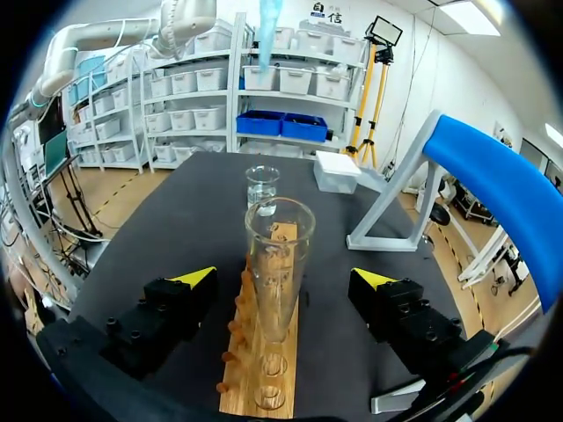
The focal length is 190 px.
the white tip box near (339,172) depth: 44 cm
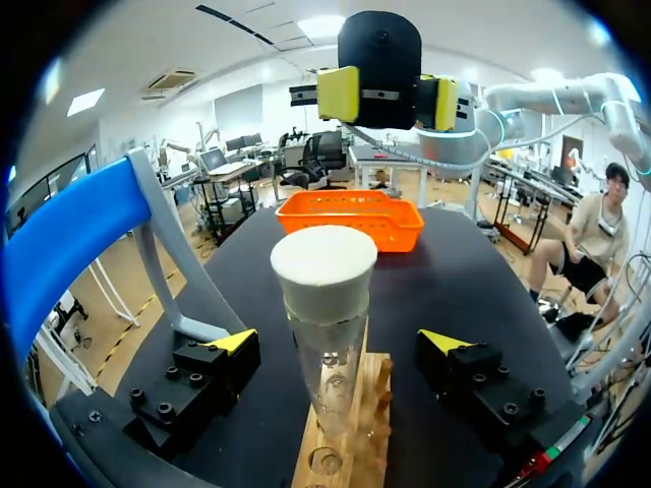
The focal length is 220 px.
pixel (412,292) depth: 34 cm
